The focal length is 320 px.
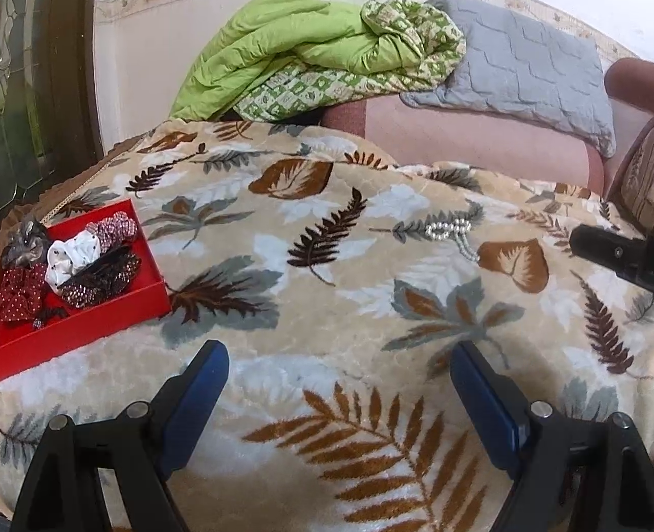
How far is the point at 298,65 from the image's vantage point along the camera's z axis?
2.163 feet

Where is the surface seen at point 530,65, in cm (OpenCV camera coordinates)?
(52.0, -51.6, 55.9)

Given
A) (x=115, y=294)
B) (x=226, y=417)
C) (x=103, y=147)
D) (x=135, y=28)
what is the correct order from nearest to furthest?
(x=226, y=417)
(x=115, y=294)
(x=135, y=28)
(x=103, y=147)

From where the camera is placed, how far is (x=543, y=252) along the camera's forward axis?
0.420 meters

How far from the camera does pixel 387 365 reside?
0.832 ft

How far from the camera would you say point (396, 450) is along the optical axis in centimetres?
18.8

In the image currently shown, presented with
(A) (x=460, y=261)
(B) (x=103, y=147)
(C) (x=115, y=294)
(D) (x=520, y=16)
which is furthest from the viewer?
(B) (x=103, y=147)

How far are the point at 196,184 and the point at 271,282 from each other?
30.4 cm

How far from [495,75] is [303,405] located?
30.71 inches

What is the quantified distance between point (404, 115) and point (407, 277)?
0.444m

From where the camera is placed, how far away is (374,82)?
606 mm

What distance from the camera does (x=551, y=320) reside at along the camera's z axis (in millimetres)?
299

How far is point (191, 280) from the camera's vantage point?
32.4 centimetres

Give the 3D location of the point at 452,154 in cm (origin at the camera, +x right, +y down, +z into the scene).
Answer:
(28.0, -25.0, 63.6)

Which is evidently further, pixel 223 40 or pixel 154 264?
pixel 223 40

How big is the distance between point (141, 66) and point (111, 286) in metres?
1.017

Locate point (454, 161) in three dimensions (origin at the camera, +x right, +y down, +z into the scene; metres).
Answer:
(0.286, -0.235, 0.640)

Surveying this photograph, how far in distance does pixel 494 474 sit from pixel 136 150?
863mm

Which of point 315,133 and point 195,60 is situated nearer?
point 315,133

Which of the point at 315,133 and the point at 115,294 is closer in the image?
the point at 115,294

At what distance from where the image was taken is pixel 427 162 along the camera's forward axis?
648mm

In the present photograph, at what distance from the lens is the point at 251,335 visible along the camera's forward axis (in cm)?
26.8

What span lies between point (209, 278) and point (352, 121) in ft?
1.617
